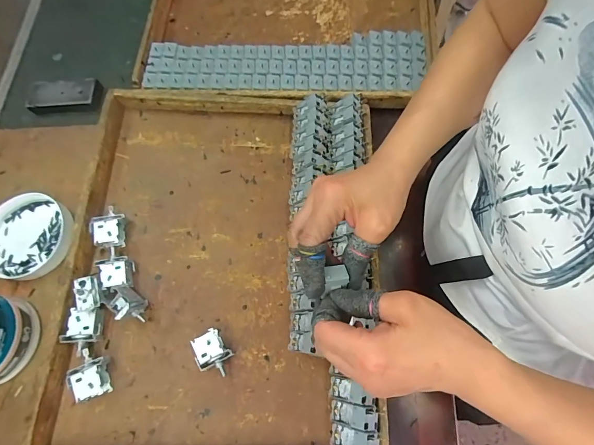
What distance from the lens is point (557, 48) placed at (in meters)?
0.208

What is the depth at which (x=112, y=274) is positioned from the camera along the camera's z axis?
1.414 feet

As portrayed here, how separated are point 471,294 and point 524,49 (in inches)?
9.14

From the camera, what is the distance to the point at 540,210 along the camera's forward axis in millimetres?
217

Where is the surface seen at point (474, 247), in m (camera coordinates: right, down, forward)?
(0.185, 0.026, 0.342)

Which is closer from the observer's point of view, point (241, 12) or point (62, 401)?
point (62, 401)

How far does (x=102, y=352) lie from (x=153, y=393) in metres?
0.081

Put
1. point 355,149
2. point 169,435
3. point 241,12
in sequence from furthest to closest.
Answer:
point 241,12 → point 355,149 → point 169,435

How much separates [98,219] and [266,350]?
0.275 metres

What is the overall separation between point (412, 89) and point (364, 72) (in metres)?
0.083

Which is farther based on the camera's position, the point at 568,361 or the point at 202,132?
the point at 202,132

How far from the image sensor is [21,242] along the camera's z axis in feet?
1.629

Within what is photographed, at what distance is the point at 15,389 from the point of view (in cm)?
42.5

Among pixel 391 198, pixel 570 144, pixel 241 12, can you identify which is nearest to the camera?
pixel 570 144

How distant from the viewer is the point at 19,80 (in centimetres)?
62.7

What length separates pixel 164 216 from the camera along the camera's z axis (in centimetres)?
48.5

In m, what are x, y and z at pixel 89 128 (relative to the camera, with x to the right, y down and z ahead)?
(-0.319, -0.143, 0.550)

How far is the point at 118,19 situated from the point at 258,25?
282 mm

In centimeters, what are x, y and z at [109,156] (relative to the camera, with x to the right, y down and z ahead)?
(-26.5, -9.1, 50.2)

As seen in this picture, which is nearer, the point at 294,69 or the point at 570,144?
the point at 570,144

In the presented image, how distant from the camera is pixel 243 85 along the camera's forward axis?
574 mm

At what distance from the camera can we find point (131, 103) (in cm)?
53.6

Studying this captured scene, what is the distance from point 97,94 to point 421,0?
0.597m
